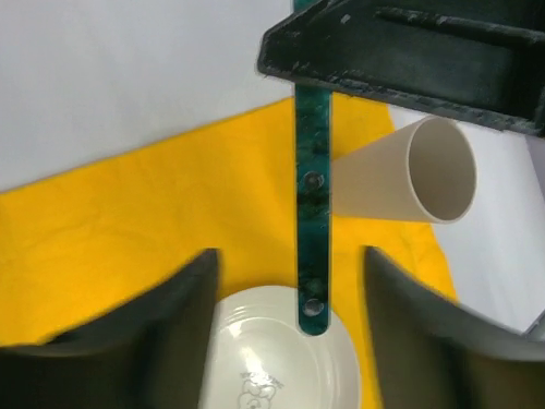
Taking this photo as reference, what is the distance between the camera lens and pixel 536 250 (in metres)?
0.632

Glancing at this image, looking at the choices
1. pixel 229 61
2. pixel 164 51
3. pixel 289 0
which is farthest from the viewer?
pixel 289 0

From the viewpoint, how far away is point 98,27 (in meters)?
0.332

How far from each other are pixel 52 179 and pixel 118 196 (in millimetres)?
46

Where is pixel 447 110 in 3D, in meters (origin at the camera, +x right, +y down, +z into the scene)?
(0.049, -0.026, 0.118)

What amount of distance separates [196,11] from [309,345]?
1.048ft

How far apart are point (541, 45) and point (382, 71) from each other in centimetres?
4.2

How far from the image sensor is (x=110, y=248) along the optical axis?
321 millimetres

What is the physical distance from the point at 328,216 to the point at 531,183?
24.87 inches

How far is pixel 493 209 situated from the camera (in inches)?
22.81

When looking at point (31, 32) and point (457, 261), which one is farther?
point (457, 261)

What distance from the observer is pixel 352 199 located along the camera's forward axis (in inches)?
15.24

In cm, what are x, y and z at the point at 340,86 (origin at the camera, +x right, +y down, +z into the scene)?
(2.1, -3.5, 12.7)

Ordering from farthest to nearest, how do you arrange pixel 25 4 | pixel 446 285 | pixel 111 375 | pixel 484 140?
pixel 484 140 > pixel 446 285 > pixel 25 4 > pixel 111 375

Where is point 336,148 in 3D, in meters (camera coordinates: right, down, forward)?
(0.067, -0.058, 0.441)

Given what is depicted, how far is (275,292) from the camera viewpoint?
0.371 meters

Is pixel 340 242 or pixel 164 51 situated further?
pixel 340 242

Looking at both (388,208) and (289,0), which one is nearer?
(388,208)

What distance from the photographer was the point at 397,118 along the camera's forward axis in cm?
49.5

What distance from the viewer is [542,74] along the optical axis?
4.32 inches

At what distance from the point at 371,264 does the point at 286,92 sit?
12.38 inches

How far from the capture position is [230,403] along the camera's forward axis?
0.356 m

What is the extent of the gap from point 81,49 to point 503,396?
35.3 centimetres
